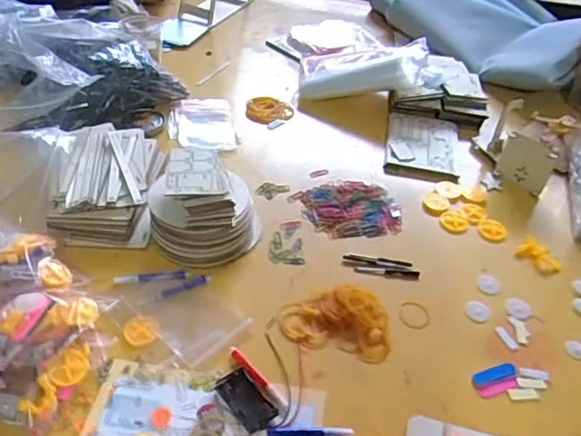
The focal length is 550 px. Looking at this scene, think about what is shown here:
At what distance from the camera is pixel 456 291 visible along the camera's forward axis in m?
0.643

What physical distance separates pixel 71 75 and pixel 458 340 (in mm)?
609

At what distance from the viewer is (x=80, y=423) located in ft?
1.610

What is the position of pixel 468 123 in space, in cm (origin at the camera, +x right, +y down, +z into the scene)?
(30.1, -16.0, 92.2)

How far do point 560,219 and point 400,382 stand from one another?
1.239 feet

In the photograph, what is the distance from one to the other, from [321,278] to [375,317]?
0.079m

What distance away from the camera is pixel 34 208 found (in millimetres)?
650

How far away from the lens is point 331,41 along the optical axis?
1.087 meters

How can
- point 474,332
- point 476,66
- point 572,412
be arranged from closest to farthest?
point 572,412 < point 474,332 < point 476,66

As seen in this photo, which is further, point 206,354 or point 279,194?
point 279,194

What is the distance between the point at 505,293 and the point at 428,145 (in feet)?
0.959

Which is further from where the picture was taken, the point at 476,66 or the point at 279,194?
the point at 476,66

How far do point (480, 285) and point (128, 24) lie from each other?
814 millimetres

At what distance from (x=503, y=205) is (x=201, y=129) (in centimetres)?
46.5

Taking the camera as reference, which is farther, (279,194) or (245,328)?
(279,194)

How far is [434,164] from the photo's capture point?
0.822 m

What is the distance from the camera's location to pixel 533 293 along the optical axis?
0.652 meters

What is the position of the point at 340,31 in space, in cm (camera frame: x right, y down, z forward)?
(10.2, -38.5, 111.7)

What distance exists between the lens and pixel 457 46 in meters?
1.107

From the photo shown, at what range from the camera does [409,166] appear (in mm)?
815

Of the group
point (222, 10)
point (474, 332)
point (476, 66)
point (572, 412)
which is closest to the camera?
point (572, 412)

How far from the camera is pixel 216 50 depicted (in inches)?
42.88

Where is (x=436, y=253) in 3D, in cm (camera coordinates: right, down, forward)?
(18.2, 4.4, 68.3)
